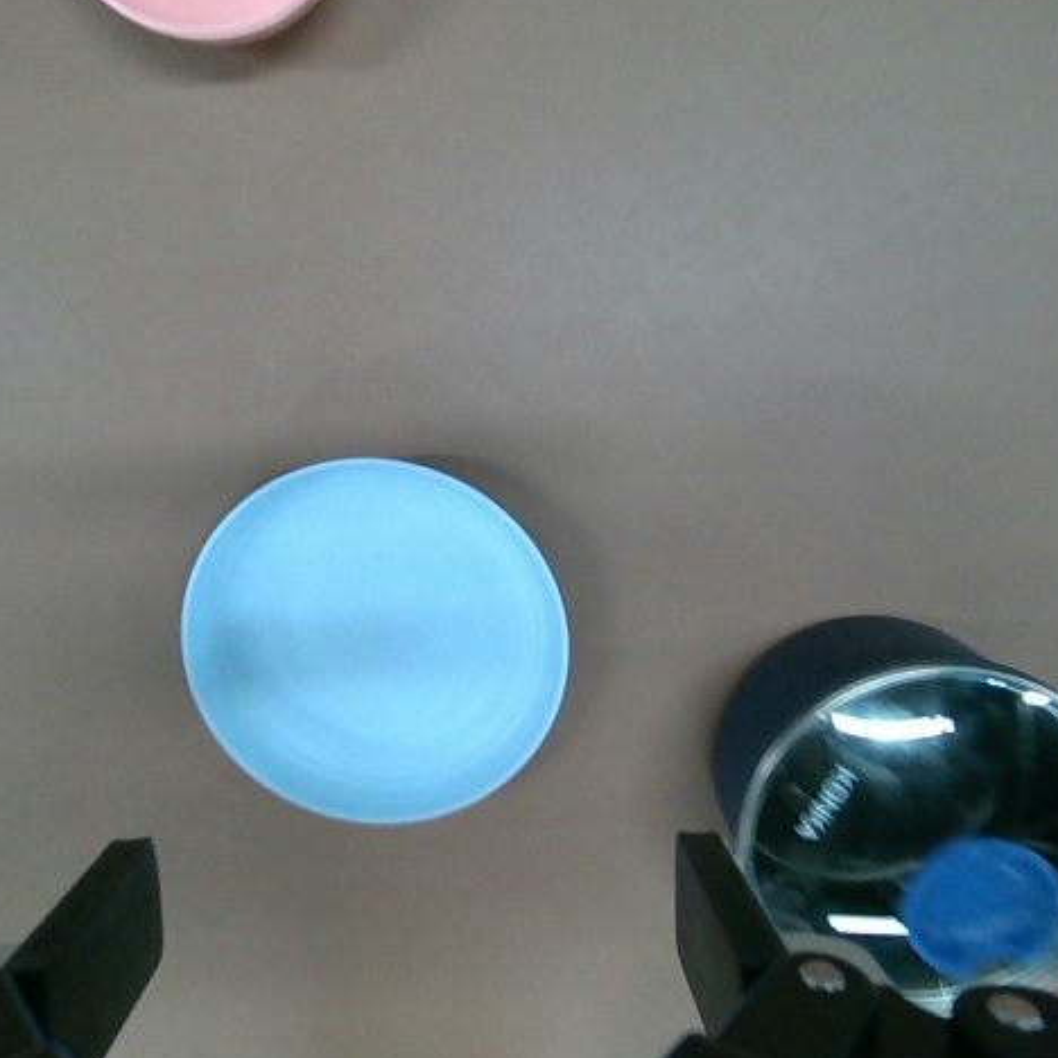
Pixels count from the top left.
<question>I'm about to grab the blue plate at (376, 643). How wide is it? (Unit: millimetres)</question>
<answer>198 mm</answer>
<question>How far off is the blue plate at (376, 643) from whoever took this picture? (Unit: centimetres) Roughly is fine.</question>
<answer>47 cm</answer>
